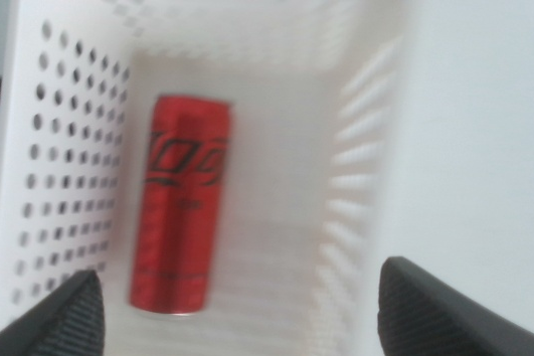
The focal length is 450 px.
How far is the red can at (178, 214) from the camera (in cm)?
25.1
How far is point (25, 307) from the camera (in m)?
0.231
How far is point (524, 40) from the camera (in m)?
0.307
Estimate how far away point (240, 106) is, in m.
0.306
